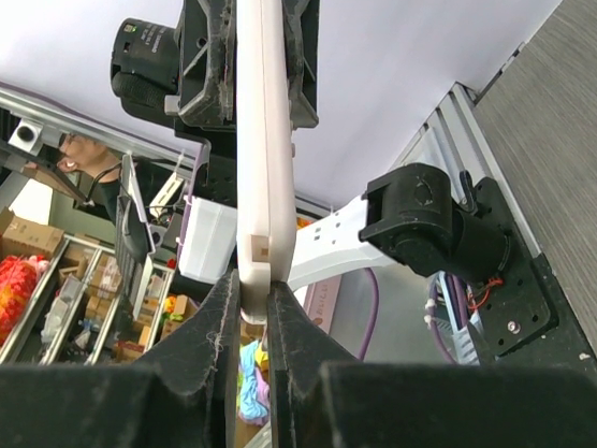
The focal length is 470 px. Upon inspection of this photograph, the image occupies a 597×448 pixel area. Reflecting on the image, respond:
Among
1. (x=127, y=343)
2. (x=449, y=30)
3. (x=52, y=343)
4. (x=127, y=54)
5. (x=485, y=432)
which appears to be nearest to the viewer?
(x=485, y=432)

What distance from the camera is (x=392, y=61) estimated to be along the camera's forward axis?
0.673 meters

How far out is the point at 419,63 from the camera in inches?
26.57

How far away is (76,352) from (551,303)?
383.7 centimetres

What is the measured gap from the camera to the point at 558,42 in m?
0.518

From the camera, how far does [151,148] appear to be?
745mm

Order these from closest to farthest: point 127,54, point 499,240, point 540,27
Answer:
point 127,54, point 499,240, point 540,27

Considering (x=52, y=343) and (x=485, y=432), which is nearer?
(x=485, y=432)

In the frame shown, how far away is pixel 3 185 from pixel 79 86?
13.915ft

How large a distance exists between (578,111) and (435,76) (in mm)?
262

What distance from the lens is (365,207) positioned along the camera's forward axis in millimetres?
450

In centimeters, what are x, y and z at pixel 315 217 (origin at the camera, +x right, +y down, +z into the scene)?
(2.9, -1.1, 86.3)

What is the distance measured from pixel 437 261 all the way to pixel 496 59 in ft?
1.272

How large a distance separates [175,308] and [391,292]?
370.0cm

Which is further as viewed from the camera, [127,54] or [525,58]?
[525,58]

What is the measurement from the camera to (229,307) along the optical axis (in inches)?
4.32

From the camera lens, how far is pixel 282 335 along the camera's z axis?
0.093 m

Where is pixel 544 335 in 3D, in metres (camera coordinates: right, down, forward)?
(0.205, 0.094, 0.400)

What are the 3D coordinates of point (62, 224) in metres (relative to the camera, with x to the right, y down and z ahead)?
(-2.122, 0.000, 4.018)

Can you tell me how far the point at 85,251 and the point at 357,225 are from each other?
13.378ft

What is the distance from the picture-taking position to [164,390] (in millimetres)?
37

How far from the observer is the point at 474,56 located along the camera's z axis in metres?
0.667

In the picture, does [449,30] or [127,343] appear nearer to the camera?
[449,30]
